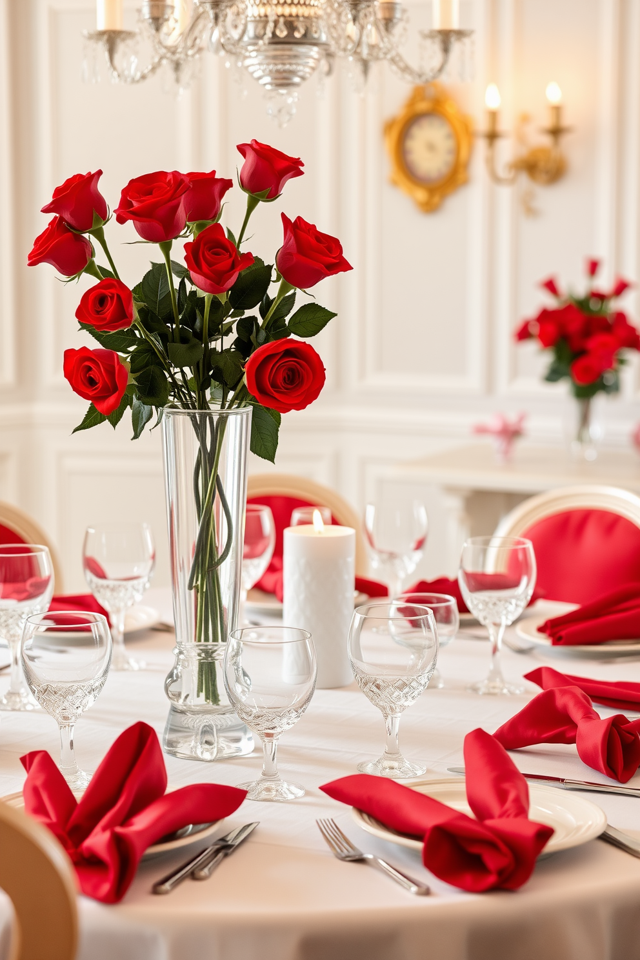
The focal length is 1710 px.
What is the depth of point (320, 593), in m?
2.02
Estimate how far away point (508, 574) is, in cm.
204.0
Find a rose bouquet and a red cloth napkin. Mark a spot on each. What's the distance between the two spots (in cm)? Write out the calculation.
Rose bouquet: pixel (193, 324), depth ≈ 178.4 cm
Red cloth napkin: pixel (457, 831), depth ≈ 146.9 cm
Difference across the image ≈ 52.7 cm
Depth difference = 178.4 - 146.9 = 31.5 cm
Straight-line distance = √(difference across the image² + depth difference²) = √(52.7² + 31.5²) = 61.4 cm
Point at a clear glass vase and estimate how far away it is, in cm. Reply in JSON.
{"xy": [206, 574], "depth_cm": 180.7}
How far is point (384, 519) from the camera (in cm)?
233.6
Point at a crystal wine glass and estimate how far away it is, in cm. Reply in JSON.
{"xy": [67, 672], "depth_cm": 163.5}
